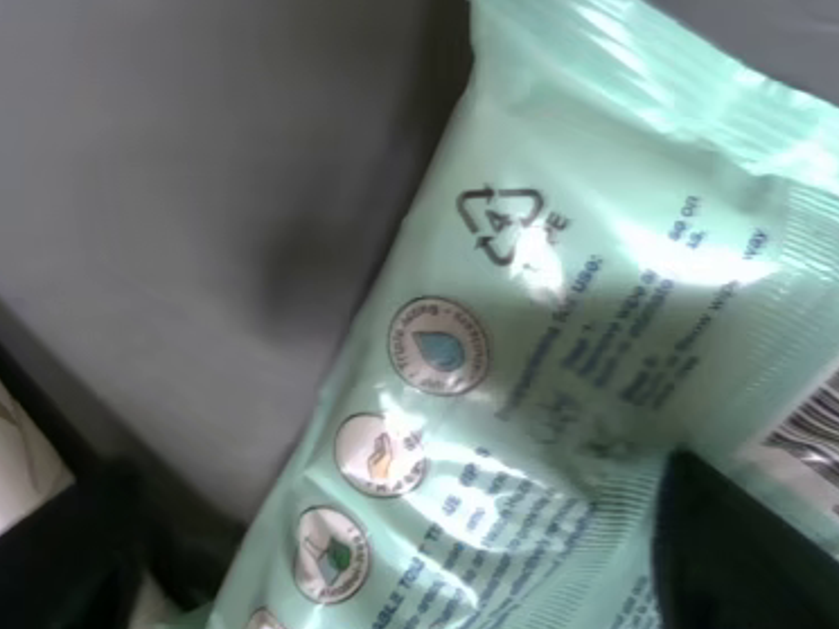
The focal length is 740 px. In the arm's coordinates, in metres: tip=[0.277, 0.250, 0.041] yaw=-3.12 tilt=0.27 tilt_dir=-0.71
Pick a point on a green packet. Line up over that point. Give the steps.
Green packet: pixel (693, 271)
Going straight down, the gripper lands at: (393, 463)
Offset right in the picture ~ 0.038 m
Offset up in the picture ~ 0.029 m
Picture right, in the arm's axes = (cos(yaw), sin(yaw)) = (cos(-3.12), sin(-3.12)) = (-1.000, -0.022)
Picture up, in the arm's axes = (-sin(yaw), cos(yaw)) = (0.022, -1.000)
Move = offset right * picture right + offset up * picture up = 0.038 * (-1.000, -0.022) + 0.029 * (0.022, -1.000) = (-0.037, -0.030) m
Goal = tip + move = (0.277, 0.250) + (-0.037, -0.030) = (0.240, 0.220) m
Length of the move = sqrt((-0.037)**2 + (-0.030)**2) = 0.048 m
Lined up before moving (within 0.02 m)? 0.048 >= 0.02, so no
